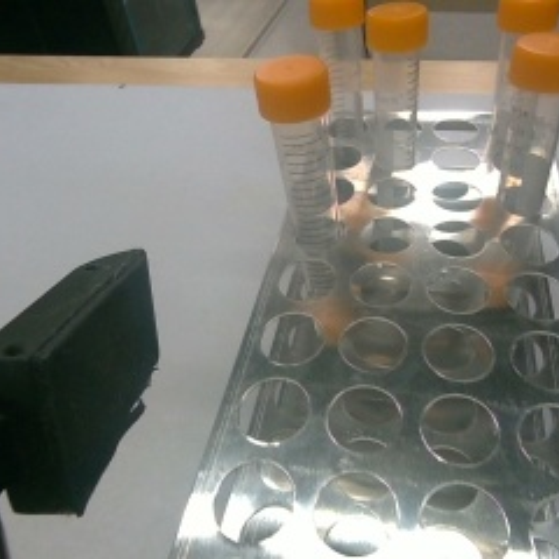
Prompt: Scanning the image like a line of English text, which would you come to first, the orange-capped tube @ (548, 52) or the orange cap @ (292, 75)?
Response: The orange cap.

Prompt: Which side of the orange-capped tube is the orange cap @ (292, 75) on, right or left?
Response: Left.

